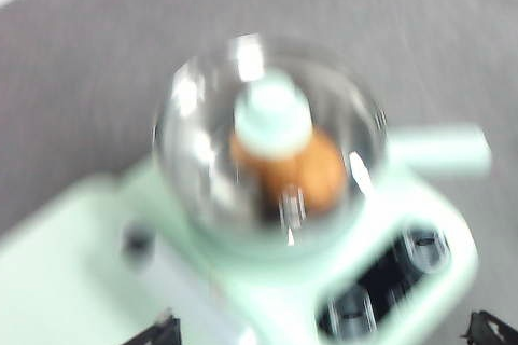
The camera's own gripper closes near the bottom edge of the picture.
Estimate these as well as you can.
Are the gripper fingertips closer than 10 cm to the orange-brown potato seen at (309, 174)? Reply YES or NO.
NO

